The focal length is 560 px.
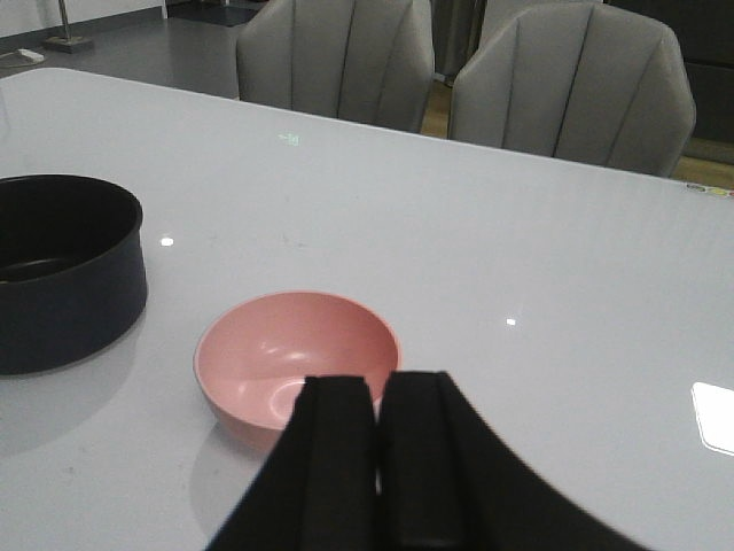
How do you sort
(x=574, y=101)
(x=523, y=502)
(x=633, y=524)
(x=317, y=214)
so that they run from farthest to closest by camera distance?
(x=574, y=101) → (x=317, y=214) → (x=633, y=524) → (x=523, y=502)

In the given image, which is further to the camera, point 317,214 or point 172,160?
point 172,160

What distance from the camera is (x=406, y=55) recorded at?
128.3 centimetres

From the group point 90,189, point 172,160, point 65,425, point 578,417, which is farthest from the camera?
point 172,160

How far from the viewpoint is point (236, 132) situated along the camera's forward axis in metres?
0.859

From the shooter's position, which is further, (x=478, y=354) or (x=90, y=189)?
(x=90, y=189)

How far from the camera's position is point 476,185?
0.768 m

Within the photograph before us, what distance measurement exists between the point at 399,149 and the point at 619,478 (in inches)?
22.71

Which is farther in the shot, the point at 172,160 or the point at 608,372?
the point at 172,160

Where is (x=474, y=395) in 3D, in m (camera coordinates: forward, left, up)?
(0.438, -0.086, -0.103)

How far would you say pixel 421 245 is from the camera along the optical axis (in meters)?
0.625

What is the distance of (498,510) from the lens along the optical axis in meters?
0.071

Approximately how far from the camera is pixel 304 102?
144.6cm

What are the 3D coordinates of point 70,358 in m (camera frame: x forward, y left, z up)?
(0.428, 0.220, -0.072)

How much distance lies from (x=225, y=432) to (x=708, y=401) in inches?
14.82

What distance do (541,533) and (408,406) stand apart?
3.6 centimetres

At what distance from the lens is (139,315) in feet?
1.582

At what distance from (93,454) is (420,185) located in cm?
51.3

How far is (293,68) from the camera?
55.54 inches

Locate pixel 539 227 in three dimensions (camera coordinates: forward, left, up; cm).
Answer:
(68.1, -21.2, 4.2)

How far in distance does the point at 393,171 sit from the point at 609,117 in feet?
2.223

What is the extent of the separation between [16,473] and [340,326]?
226 millimetres

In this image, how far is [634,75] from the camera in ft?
3.878
